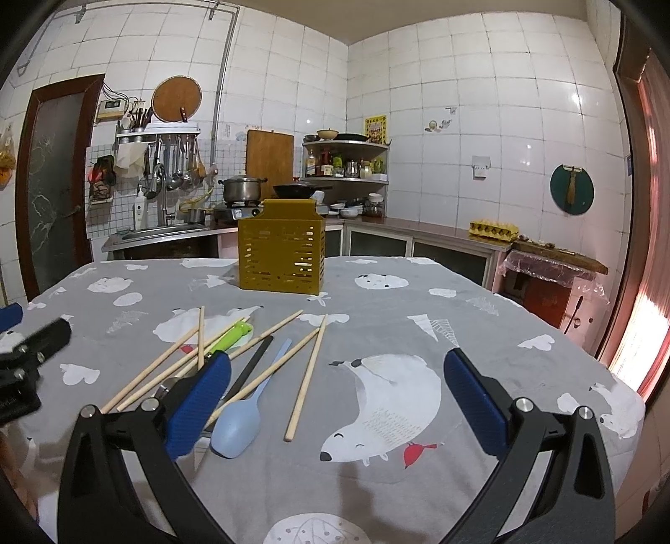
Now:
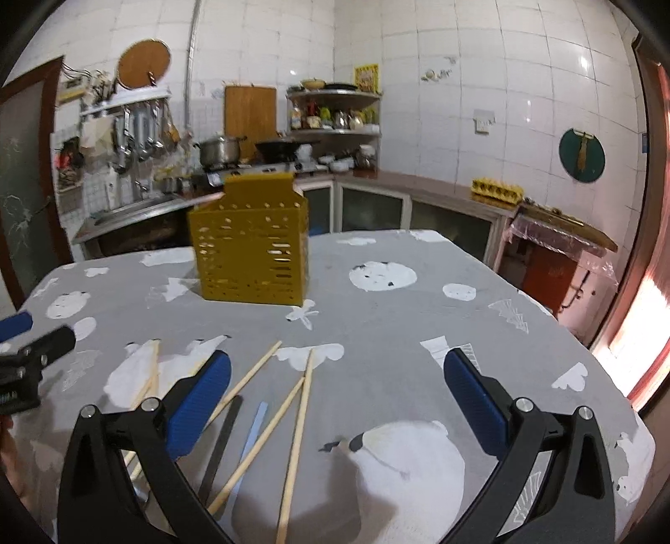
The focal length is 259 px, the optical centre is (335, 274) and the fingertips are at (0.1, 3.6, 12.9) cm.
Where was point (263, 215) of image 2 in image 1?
[294, 224]
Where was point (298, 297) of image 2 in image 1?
[315, 288]
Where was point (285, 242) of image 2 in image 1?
[309, 246]
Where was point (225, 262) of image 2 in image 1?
[261, 258]
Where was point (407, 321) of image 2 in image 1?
[398, 305]
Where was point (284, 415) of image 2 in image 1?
[304, 345]
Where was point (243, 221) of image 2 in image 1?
[279, 227]
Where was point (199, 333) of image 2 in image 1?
[237, 305]
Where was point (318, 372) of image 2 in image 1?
[330, 327]
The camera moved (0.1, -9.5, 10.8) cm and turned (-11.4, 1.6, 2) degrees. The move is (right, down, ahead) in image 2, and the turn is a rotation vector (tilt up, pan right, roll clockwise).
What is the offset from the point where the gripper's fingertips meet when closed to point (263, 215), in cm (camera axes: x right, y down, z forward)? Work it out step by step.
Match in image 1: (294, 224)
Lens distortion: small
Corrected for the turn = (294, 224) rotated by (11.4, -1.6, -2) degrees = (281, 169)
Shift in y = 169 - 215 = -46 px
Pixels from centre = 169 - 274 = -105 px
Depth = (focal length * move down - pixels from centre * move ahead) / shift = (259 * (-9.5) - (-105) * 10.8) / (-46) = (-2460.5 - (-1134)) / (-46) = -1326.5 / (-46) = 28.8 cm
Right of the camera ~ -8.5 cm
Down from the camera ~ -6.9 cm
From the fingertips = (right, down, depth) - fingertips = (-8.5, -6.9, 28.8) - (0.1, 3.6, 12.9) = (-8.6, -10.5, 15.9) cm
Would closing now pinch that exact spot? no
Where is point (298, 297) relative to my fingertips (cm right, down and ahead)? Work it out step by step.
Match in image 1: (315, 288)
Lens distortion: small
Corrected for the turn = (315, 288) rotated by (11.4, -1.6, -2) degrees = (307, 237)
Shift in y = 237 - 297 = -60 px
Pixels from centre = 237 - 274 = -37 px
Depth = (focal length * move down - pixels from centre * move ahead) / shift = (259 * (-9.5) - (-37) * 10.8) / (-60) = (-2460.5 - (-399.6)) / (-60) = -2060.9 / (-60) = 34.3 cm
Right of the camera = (x - centre x) * depth / focal length = (298 - 335) * 34.3 / 259 = -4.9 cm
Down from the camera = (y - centre y) * depth / focal length = (297 - 274) * 34.3 / 259 = 3.0 cm
From the fingertips = (right, down, depth) - fingertips = (-4.9, 3.0, 34.3) - (0.1, 3.6, 12.9) = (-5.0, -0.6, 21.4) cm
Would closing now pinch that exact spot? no
